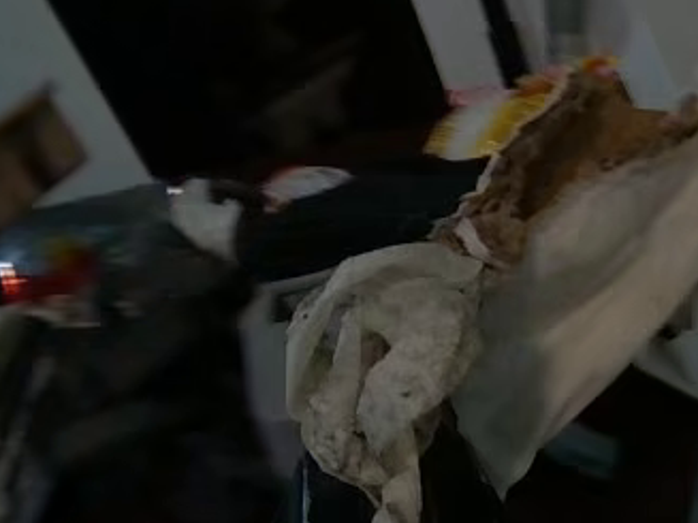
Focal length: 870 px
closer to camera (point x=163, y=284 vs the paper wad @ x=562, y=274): paper wad @ x=562, y=274
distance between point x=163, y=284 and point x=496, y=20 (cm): 47.3
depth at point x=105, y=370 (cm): 28.4
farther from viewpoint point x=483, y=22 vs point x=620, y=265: point x=483, y=22
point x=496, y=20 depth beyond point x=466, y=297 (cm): 59.9
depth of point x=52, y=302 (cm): 43.6
